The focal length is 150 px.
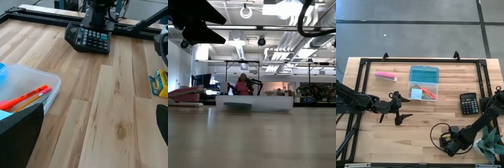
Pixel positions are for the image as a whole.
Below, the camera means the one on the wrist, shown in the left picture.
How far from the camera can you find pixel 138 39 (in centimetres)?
55.8

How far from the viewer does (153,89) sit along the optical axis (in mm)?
365

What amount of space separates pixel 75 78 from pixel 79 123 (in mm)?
131

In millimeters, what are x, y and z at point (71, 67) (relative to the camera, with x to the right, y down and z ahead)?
(-34, -43, 412)

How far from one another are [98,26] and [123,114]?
368 mm

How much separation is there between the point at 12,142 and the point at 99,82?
314 millimetres

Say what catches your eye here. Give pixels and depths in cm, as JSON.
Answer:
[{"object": "case", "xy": [25, 80], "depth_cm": 35.4}, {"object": "orange marker", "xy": [15, 101], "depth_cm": 29.9}]

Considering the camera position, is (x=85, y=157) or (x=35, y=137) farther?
(x=85, y=157)

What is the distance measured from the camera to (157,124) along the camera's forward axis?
295mm

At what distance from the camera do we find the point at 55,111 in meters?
0.31

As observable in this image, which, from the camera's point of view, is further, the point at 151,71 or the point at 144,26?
the point at 144,26

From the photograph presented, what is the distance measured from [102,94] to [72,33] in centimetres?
23.7

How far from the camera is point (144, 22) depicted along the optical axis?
1.751 feet

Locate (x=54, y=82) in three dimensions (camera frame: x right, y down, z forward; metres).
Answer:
(-0.064, -0.002, 0.336)

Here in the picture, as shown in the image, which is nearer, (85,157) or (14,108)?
(85,157)

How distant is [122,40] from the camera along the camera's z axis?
1.789ft

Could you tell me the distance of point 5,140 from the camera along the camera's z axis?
65 mm

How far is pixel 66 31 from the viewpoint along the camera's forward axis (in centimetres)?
46.2
